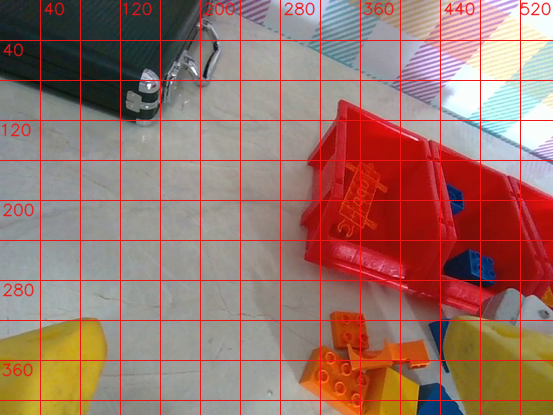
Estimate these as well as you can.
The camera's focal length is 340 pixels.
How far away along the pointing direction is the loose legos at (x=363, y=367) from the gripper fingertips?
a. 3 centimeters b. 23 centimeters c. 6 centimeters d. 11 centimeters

d. 11 centimeters

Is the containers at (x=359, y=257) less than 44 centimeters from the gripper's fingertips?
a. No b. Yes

b. Yes

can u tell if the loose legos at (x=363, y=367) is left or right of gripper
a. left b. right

b. right

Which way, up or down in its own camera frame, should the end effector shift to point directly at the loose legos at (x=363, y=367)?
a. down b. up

a. down

